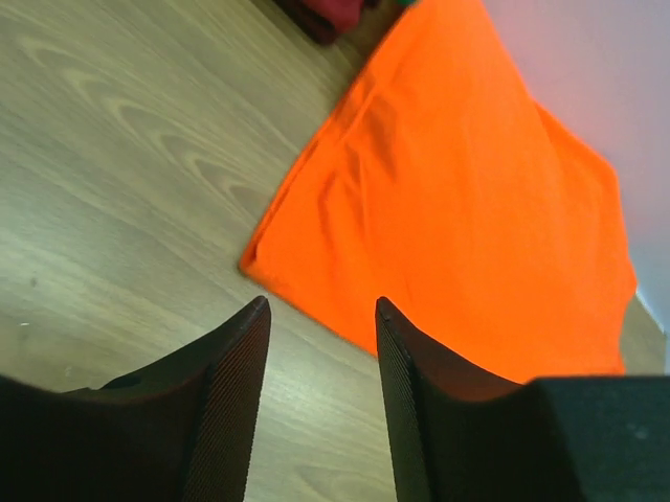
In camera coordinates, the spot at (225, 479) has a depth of 9.1cm.
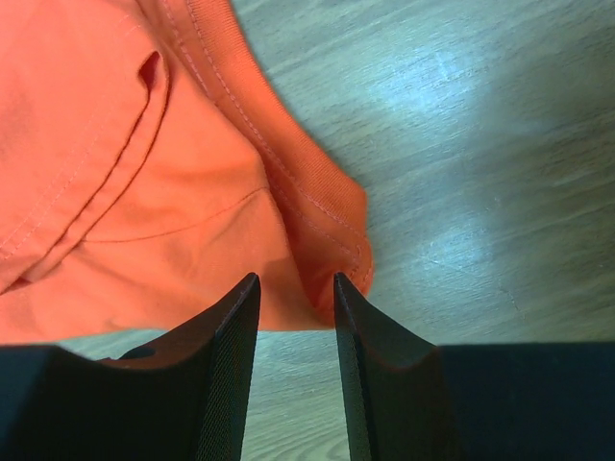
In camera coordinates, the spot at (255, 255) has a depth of 17.4cm.
